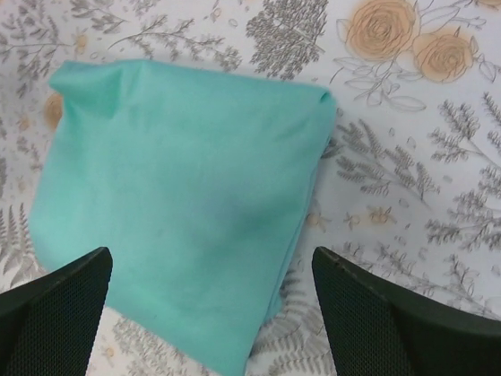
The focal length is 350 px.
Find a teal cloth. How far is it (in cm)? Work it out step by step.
Pixel: (181, 169)
Edge pixels: (128, 317), (201, 70)
Size in pixels = sqrt((201 - 128)^2 + (317 - 70)^2) = 258 px
True size ≈ 19.4 cm
Depth = focal length * true size / size in pixels = 350 * 19.4 / 258 = 26.3 cm
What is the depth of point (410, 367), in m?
0.074
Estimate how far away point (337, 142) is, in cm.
23.2
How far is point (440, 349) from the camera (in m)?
0.064
